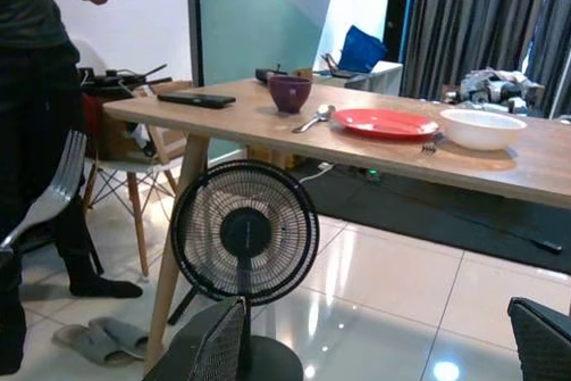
* **the dark purple cup real width:** 8 cm
* **the white bowl z-depth:** 81 cm
